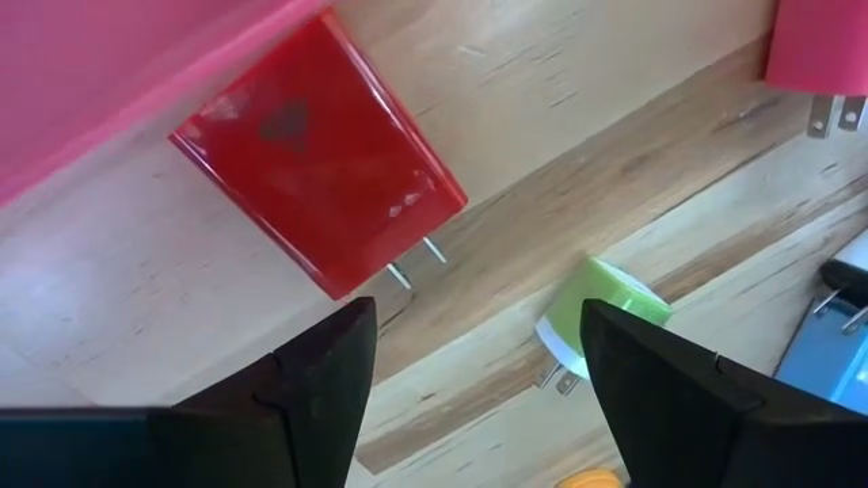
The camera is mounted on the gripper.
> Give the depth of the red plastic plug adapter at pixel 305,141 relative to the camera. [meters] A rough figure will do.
0.10 m
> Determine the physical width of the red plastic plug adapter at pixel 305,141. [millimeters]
54 mm
